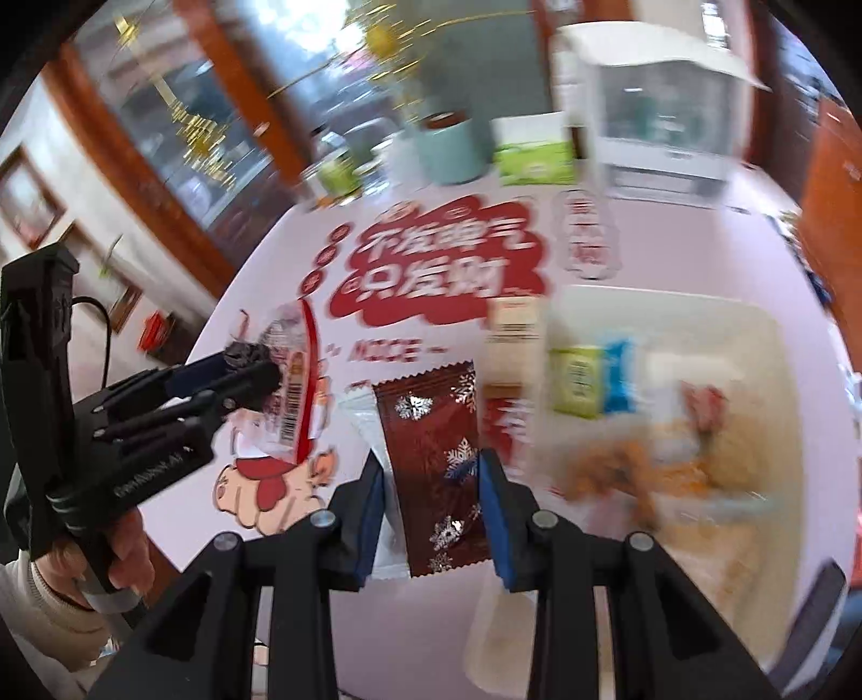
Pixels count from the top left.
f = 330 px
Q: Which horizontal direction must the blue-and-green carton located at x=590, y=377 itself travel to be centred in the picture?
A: left
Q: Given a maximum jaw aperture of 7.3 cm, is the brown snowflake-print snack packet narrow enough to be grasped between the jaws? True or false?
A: true
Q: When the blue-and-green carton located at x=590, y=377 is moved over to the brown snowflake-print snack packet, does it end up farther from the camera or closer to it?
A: closer
